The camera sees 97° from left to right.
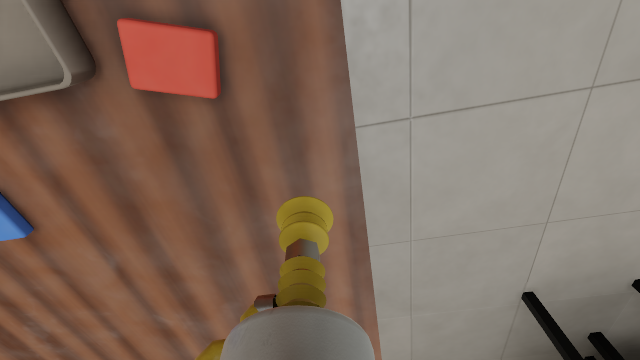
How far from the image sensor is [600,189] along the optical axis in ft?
3.81

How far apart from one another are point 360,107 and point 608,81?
816mm

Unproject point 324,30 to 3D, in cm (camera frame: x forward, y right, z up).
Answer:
(16.6, 0.3, 8.8)

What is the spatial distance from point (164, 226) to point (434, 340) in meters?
1.99

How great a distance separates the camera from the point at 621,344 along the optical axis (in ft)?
5.96

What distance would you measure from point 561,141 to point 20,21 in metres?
1.38

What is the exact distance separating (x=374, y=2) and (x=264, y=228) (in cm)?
80.7

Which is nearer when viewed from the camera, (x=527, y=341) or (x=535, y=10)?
(x=535, y=10)

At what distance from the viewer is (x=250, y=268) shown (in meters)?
0.28

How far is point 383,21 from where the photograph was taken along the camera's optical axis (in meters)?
0.83

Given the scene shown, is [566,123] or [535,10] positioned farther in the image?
[566,123]

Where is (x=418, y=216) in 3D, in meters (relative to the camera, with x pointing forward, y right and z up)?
(1.226, 0.428, -0.159)

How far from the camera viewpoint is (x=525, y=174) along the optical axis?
3.669ft

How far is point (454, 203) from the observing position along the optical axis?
1191 millimetres

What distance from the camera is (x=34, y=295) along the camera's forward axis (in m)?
0.29

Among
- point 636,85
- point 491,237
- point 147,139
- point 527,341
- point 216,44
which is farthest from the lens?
point 527,341

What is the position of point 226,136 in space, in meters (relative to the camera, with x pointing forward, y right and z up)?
(0.201, -0.066, 0.031)

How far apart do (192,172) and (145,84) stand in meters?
0.07

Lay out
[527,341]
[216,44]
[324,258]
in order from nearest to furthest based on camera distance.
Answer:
1. [216,44]
2. [324,258]
3. [527,341]

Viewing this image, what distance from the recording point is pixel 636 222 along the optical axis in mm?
1261

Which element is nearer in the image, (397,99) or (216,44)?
(216,44)

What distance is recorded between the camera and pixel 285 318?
6.4cm

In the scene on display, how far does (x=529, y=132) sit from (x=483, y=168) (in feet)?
0.63
